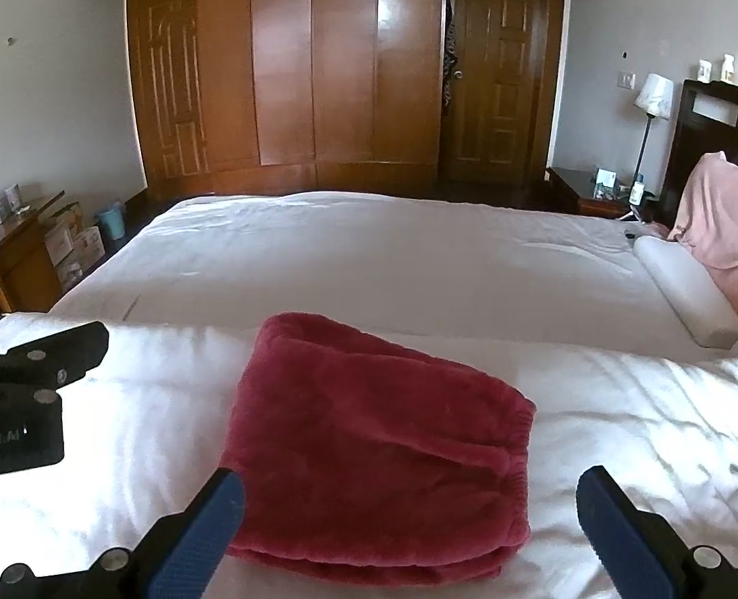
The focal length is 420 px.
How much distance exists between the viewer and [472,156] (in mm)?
3025

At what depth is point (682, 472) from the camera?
0.38 metres

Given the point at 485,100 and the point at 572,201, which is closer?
the point at 572,201

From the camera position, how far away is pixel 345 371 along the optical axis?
1.327ft

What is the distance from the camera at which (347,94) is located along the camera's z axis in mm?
2219

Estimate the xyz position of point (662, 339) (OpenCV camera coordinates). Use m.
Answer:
(0.671, 0.071, 0.782)

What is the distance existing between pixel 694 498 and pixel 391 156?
92.21 inches

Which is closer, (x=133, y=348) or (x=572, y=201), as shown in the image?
(x=133, y=348)

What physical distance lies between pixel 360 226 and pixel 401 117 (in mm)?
1304

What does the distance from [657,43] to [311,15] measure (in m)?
1.78

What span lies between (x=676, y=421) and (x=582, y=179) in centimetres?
151.0

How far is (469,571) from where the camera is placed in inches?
11.47

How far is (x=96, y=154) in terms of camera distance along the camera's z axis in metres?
2.58

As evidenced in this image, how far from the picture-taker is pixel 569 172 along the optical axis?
1.73m

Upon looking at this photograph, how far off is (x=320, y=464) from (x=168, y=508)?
0.23 m

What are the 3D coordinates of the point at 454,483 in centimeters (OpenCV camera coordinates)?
(7.1, 15.4, 31.9)

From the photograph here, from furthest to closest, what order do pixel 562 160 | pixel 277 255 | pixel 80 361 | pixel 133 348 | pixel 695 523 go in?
pixel 562 160 → pixel 277 255 → pixel 133 348 → pixel 695 523 → pixel 80 361

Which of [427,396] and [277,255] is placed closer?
[427,396]

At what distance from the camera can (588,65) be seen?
2039mm

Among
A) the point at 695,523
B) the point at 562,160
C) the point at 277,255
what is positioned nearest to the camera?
the point at 695,523

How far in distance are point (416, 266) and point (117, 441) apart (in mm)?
800

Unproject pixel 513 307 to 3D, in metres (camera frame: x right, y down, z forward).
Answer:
(0.324, 0.013, 0.900)

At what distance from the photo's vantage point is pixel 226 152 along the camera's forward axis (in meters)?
2.54
